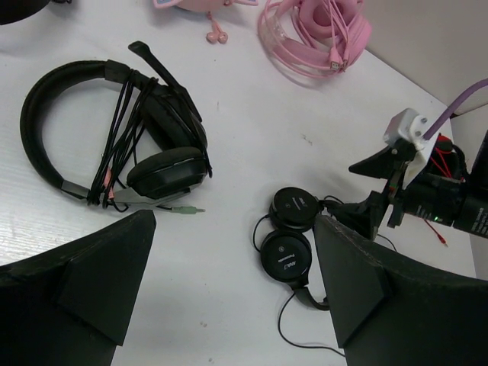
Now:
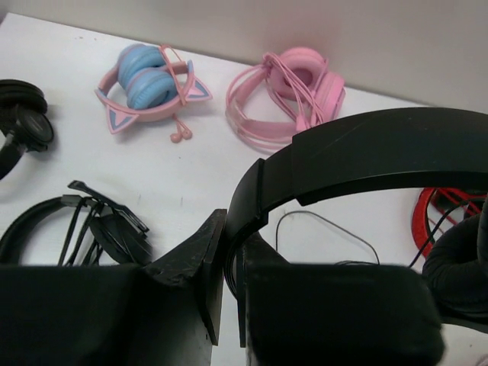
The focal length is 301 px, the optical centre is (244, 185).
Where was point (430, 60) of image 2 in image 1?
[428, 31]
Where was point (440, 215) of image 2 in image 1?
hidden
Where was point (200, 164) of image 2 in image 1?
[234, 72]
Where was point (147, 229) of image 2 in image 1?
[201, 120]
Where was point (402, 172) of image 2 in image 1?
out of view
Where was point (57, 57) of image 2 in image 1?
out of view
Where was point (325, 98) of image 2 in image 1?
[356, 37]
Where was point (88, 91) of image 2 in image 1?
out of view
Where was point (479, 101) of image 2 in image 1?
[441, 81]
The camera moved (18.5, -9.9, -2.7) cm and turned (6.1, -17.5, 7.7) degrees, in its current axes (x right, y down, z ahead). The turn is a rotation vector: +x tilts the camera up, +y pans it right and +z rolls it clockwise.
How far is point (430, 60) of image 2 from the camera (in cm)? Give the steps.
Match in image 1: (428, 31)
Lens distortion: small
Without the rotation = (428, 31) rotated by (-6.1, 17.5, -7.7) degrees = (542, 1)
Disparity in x = 542 - 430 = 112 px
Pixels from centre = 542 - 244 = 298 px
Depth = (focal length × move right - pixels from centre × move ahead) / disparity = (301 × 18.5 - 298 × (-2.7)) / 112 = (5568.5 - (-804.6)) / 112 = 6373.1 / 112 = 56.9 cm
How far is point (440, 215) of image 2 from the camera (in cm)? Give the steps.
Match in image 1: hidden, so can't triangulate
Estimated depth ≈ 56.7 cm
